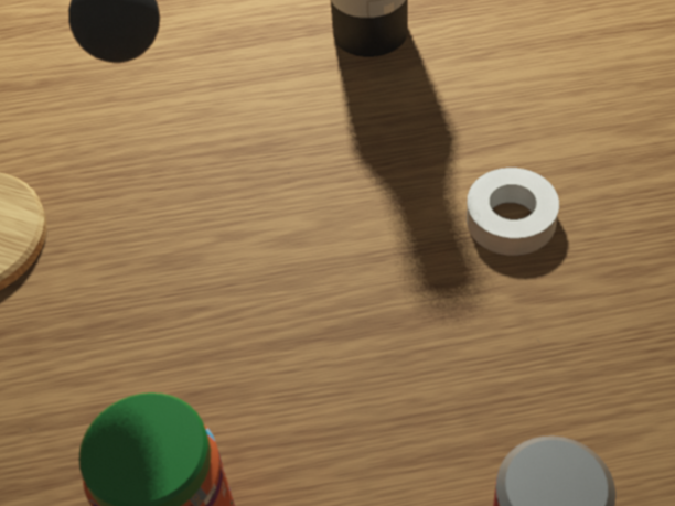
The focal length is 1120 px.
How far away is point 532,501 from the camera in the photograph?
0.491 metres

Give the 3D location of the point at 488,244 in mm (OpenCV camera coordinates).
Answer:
(100, -6, 741)

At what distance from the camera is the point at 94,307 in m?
0.735

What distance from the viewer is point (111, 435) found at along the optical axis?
0.523 metres

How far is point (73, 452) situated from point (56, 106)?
300mm

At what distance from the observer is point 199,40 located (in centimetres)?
88.9

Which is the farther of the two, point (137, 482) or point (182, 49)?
point (182, 49)

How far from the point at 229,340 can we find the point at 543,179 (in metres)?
0.237

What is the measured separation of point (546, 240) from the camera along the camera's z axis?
743 mm

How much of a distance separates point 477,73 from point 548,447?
409mm

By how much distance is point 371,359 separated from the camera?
698mm

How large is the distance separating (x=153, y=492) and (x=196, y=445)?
0.029 m

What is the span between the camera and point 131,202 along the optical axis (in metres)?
0.789

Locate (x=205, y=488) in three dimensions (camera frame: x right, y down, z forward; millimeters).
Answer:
(-62, 111, 524)

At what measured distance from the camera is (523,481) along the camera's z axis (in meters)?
0.497
